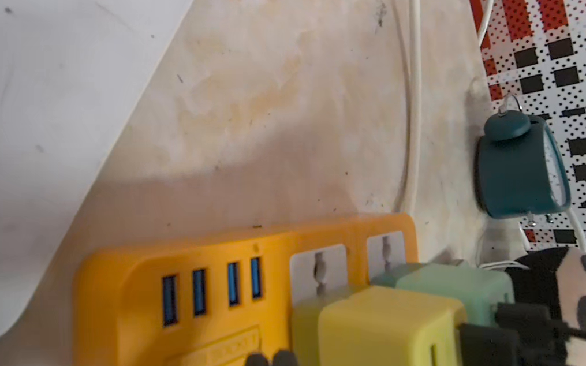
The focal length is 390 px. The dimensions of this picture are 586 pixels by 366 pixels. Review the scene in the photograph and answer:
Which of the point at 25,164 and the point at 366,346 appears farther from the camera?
the point at 366,346

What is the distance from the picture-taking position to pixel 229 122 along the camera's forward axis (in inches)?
6.25

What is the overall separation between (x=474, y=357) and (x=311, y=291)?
5.3cm

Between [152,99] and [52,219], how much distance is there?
0.052 metres

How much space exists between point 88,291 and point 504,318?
0.136m

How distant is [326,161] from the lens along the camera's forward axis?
209 mm

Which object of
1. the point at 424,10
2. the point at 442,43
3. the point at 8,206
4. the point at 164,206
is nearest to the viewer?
the point at 8,206

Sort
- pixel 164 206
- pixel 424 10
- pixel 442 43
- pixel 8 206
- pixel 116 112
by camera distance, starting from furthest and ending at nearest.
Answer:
pixel 442 43
pixel 424 10
pixel 164 206
pixel 116 112
pixel 8 206

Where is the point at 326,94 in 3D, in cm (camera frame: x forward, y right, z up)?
(21.3, 1.8, 4.6)

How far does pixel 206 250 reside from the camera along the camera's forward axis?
0.113 metres

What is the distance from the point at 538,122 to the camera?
36.6cm

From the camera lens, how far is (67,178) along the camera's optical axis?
0.327 feet

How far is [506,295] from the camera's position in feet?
0.529

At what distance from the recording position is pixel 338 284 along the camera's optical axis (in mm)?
158

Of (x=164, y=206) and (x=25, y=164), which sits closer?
(x=25, y=164)

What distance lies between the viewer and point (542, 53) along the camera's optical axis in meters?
0.457

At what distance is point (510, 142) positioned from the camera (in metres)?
0.360

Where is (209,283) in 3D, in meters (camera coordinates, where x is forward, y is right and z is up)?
(0.113, -0.024, -0.027)

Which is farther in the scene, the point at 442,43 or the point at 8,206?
the point at 442,43

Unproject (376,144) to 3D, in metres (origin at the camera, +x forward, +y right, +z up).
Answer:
(0.250, 0.052, 0.024)

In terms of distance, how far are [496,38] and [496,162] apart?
0.199 m

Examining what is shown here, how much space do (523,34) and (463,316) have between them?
0.441m

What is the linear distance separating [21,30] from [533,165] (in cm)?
36.7
